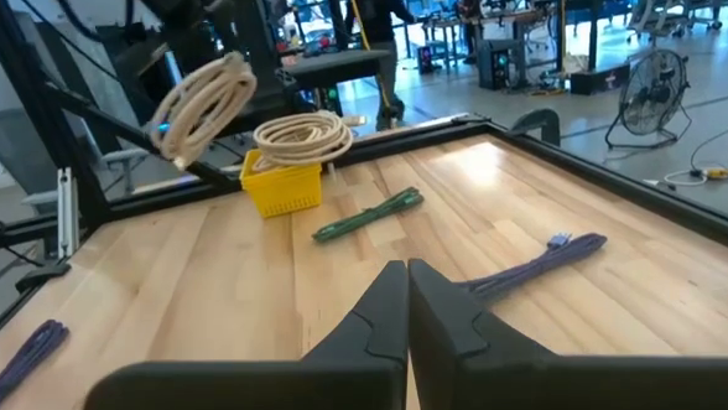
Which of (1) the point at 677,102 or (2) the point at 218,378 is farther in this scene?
(1) the point at 677,102

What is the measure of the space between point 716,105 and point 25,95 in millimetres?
4288

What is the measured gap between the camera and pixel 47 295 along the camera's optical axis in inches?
20.09

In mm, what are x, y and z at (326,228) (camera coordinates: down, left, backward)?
(30, 47, -507)

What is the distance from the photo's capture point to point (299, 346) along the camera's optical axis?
343 millimetres

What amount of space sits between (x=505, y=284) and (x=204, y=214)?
49.6cm

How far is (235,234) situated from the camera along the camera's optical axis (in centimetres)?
56.6

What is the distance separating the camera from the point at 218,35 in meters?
0.444

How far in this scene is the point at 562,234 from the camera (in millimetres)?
401

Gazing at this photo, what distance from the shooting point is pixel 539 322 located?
316 mm

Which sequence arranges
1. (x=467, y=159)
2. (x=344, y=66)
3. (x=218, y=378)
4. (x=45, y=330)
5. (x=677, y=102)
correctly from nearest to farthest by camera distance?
1. (x=218, y=378)
2. (x=45, y=330)
3. (x=467, y=159)
4. (x=344, y=66)
5. (x=677, y=102)

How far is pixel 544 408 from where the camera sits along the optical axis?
3.9 cm

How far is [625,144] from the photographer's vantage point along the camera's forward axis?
2865mm

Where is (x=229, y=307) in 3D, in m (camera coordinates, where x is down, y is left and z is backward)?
(0.105, 0.137, -0.410)

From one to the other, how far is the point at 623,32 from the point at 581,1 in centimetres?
114.8

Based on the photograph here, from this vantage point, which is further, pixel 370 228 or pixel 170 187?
pixel 170 187

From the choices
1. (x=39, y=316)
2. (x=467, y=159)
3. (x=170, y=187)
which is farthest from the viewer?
(x=170, y=187)

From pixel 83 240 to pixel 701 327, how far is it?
0.793 meters

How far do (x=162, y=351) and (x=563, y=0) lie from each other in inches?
190.90

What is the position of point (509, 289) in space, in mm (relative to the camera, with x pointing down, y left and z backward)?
(75, -130, -356)

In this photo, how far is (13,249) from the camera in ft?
2.239

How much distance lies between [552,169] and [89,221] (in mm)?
756

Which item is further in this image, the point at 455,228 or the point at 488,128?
the point at 488,128
